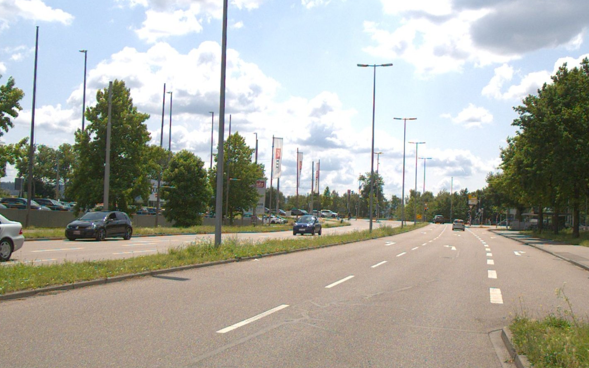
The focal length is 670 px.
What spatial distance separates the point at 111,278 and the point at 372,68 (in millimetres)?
39413

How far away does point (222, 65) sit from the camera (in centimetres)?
2023

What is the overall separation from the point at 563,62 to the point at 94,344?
57411 millimetres

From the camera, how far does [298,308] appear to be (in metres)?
10.9

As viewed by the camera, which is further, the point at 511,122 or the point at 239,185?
the point at 239,185

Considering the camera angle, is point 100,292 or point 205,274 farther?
point 205,274

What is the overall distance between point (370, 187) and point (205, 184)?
19.4 m

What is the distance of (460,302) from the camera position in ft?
41.1

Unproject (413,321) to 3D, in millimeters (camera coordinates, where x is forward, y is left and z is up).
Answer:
(10226, -1836, -2022)

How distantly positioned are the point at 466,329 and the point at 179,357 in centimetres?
473

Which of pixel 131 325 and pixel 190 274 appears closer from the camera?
pixel 131 325

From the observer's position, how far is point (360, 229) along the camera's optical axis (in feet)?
143

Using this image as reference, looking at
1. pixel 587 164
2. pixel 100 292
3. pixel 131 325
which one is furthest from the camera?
pixel 587 164

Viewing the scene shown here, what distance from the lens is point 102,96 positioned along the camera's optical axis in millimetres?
49361

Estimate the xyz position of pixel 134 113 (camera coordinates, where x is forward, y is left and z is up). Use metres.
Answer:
(48.87, 11.67, 4.88)

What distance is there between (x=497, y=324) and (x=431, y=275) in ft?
25.0

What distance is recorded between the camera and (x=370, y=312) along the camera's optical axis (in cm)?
1095

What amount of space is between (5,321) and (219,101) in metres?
12.6

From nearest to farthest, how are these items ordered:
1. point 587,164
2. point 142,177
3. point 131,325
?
point 131,325 → point 142,177 → point 587,164

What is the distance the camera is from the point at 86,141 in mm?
47764

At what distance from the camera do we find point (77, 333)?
7770mm

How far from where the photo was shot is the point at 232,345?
770cm

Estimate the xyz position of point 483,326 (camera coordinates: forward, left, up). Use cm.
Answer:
(1008, -288, -207)
